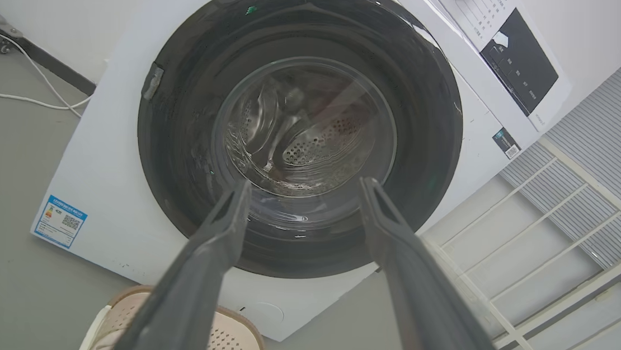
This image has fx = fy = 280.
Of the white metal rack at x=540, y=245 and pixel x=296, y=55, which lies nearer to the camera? Should be pixel x=296, y=55.
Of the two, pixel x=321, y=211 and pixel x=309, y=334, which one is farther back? That would be pixel x=309, y=334.
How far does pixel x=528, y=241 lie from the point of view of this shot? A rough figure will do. That's 156 cm.
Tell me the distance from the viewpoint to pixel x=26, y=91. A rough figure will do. That's 76 cm.
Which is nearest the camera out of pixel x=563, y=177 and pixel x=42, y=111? Pixel x=42, y=111, it seems.
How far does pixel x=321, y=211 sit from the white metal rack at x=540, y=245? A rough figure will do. Somewhere around 165 cm.
